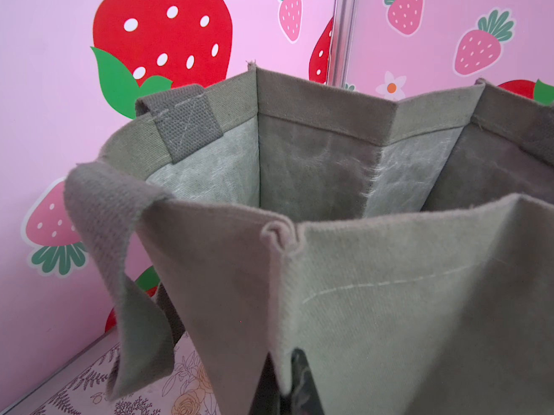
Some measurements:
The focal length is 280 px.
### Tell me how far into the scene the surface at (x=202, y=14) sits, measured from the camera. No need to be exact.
From where the picture was taken, the surface at (x=202, y=14) is about 0.33 metres away.

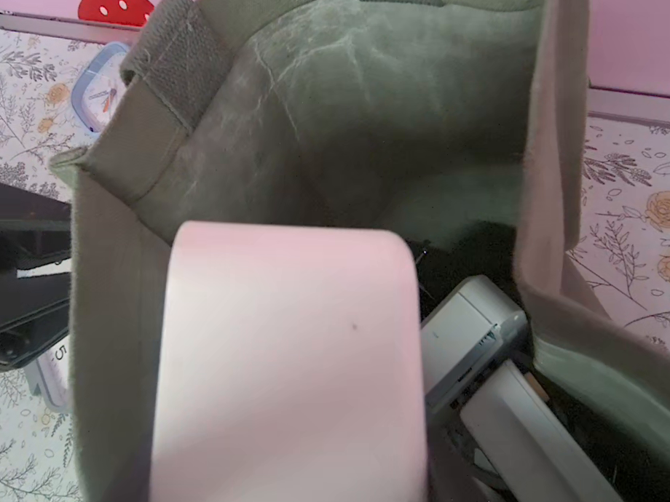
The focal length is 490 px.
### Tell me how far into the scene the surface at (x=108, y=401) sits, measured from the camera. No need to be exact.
From where the picture was taken, the surface at (x=108, y=401) is about 0.16 metres away.

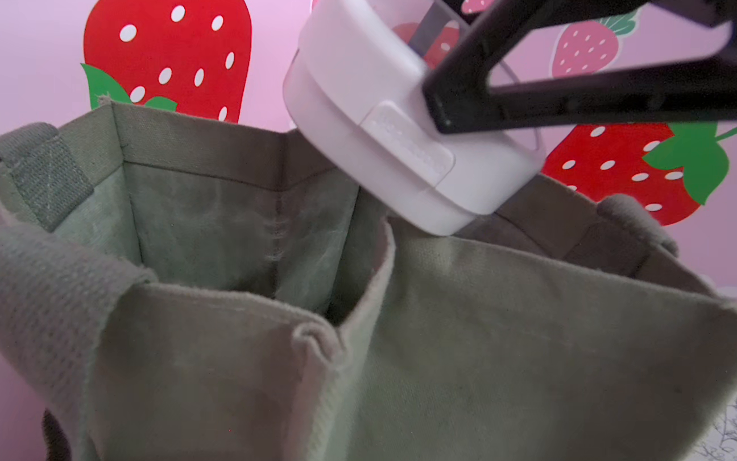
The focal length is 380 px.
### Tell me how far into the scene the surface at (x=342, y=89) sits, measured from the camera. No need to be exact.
From where the picture was taken, the surface at (x=342, y=89) is about 0.11 metres away.

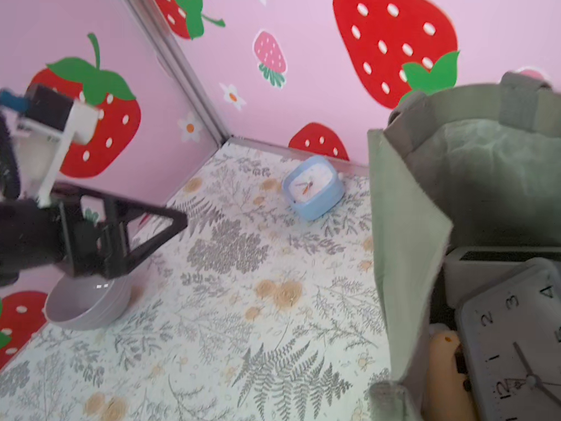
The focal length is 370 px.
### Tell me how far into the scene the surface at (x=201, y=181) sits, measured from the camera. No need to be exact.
From where the picture was taken, the surface at (x=201, y=181) is about 0.82 metres away.

